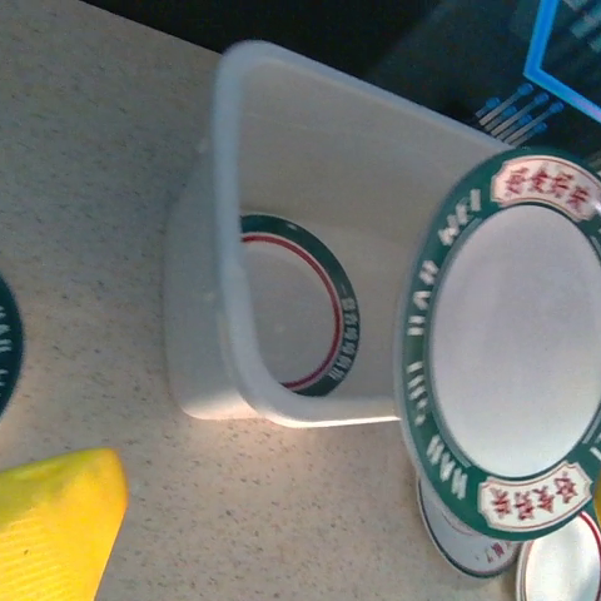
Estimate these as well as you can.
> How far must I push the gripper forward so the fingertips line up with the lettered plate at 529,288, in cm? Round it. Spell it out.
Fifteen centimetres
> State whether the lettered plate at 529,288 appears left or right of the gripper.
Right
